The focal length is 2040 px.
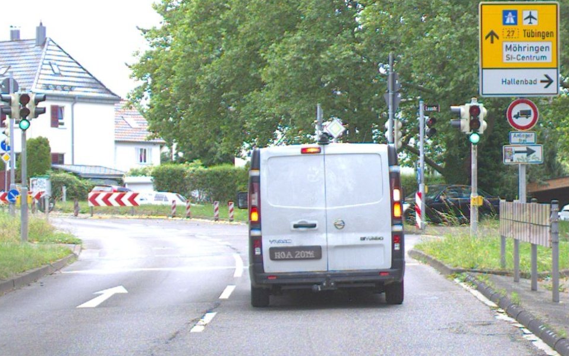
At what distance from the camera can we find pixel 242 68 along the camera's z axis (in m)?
78.9

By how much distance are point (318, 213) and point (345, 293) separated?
37.9 inches

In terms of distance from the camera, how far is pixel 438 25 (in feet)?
195

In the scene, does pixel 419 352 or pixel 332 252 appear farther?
pixel 332 252

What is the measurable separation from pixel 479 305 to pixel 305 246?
249cm

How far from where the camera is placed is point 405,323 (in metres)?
21.5

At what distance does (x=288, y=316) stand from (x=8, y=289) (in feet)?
20.8

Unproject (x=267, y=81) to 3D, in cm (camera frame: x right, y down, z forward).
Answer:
(-66, -375, 7997)

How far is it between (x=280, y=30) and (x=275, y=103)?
9.64ft

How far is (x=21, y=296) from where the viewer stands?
94.2 ft

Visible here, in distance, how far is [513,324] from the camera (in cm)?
2122

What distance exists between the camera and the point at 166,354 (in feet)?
60.3

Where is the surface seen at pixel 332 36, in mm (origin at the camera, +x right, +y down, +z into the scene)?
(1720, -5015, 72633)

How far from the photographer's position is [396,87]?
241ft

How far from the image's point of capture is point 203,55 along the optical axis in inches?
3146

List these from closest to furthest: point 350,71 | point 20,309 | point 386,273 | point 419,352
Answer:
point 419,352
point 386,273
point 20,309
point 350,71

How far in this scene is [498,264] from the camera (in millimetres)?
31388

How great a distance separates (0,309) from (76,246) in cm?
1505

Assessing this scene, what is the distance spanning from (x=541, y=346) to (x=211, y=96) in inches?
2443

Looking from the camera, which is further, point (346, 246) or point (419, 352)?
point (346, 246)

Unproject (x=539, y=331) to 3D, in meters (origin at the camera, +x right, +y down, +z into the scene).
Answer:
(2.54, 1.52, 20.22)

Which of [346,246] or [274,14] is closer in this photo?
[346,246]

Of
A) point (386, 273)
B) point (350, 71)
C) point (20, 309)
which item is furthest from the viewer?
point (350, 71)
